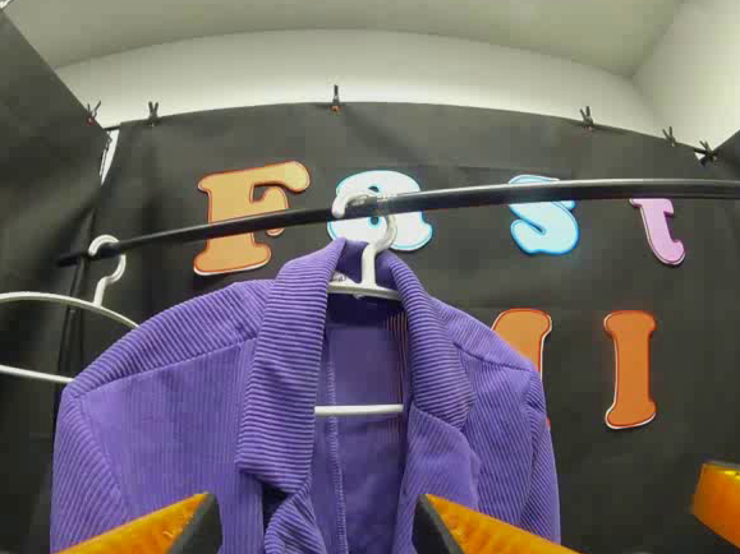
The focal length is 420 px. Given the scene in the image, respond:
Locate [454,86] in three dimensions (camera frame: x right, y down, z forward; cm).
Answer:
(42.2, -103.4, 173.2)

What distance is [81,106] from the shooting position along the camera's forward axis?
848 mm

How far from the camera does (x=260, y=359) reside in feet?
0.708

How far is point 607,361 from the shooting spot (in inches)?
30.60

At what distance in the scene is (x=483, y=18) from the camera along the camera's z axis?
170.3cm

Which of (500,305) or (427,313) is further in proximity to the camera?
(500,305)

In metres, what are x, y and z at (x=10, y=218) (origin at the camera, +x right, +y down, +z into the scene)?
(-0.735, -0.159, 0.598)

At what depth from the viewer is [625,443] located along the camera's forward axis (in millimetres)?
714

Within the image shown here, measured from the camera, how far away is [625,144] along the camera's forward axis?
3.343ft

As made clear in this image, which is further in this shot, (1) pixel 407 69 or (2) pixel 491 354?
(1) pixel 407 69

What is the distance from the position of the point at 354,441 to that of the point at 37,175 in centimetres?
95.3

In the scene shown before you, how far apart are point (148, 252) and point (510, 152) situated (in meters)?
0.991

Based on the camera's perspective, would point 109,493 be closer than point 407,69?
Yes

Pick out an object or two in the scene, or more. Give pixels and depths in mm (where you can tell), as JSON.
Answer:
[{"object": "black rail", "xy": [479, 198], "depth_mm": 307}, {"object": "purple corduroy jacket", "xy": [299, 453], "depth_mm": 205}, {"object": "white hanger", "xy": [367, 273]}]

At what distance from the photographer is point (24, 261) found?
63.9cm

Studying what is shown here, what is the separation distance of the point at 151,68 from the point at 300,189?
153.4 cm

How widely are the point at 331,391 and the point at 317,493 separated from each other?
3.28 inches

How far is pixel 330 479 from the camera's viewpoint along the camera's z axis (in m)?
0.249
